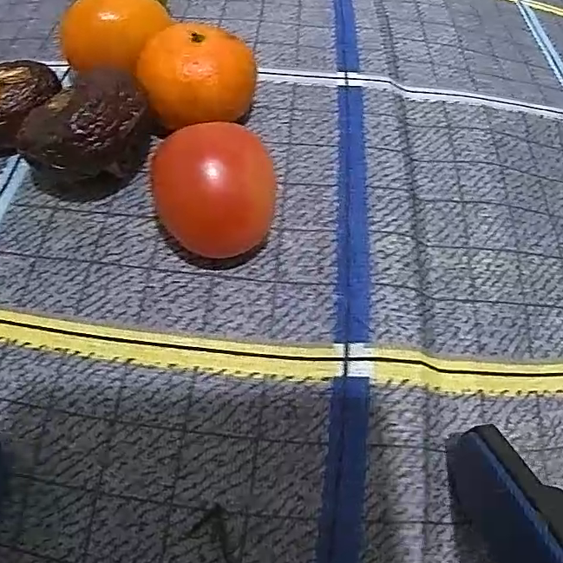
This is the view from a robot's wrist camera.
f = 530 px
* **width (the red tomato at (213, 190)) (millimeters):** 31
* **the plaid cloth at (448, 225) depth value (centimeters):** 14.6
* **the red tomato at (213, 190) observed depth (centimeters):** 12.2
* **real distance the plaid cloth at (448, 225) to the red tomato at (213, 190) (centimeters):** 7.2
